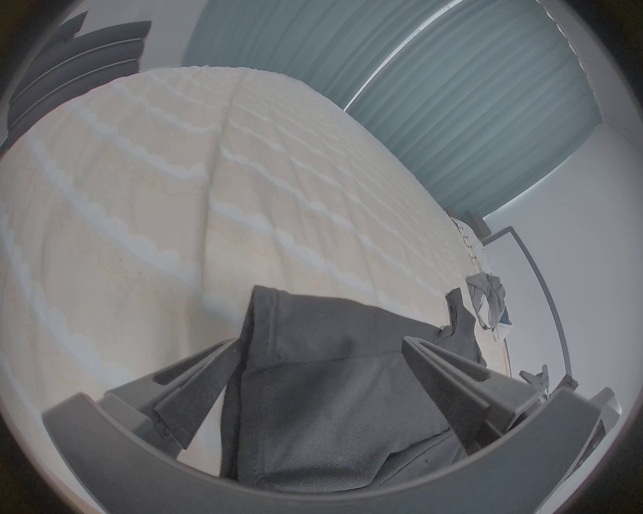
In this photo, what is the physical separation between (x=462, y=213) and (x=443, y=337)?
6.181ft

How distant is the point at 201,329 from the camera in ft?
0.291

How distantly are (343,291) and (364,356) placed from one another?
6.6cm

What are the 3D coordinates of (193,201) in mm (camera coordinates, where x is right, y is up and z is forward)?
(-105, 46, 121)

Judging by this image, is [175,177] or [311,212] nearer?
[175,177]

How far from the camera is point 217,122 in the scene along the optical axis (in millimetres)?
180

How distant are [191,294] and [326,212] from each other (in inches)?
6.94

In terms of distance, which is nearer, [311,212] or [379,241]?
[311,212]

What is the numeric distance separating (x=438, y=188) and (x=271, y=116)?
1.652 meters

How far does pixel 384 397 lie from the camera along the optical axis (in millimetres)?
129

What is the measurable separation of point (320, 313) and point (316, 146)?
32.3 centimetres

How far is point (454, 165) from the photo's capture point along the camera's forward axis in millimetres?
1163

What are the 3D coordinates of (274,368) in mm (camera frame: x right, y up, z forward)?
(-29, -71, 96)

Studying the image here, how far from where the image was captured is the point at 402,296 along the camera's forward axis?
0.782 ft

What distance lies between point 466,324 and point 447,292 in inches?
3.74

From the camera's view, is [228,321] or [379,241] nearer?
[228,321]

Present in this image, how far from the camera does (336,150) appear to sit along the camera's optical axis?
0.362m

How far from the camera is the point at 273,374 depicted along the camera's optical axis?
94 millimetres

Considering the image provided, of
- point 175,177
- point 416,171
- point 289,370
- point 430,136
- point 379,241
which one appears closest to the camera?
point 289,370

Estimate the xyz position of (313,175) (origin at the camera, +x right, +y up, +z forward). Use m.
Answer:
(-0.010, 0.124, 0.249)

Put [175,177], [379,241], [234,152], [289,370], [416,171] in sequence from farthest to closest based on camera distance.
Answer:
[416,171], [379,241], [234,152], [175,177], [289,370]

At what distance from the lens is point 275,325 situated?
0.111 meters

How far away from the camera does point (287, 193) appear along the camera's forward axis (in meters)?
0.196
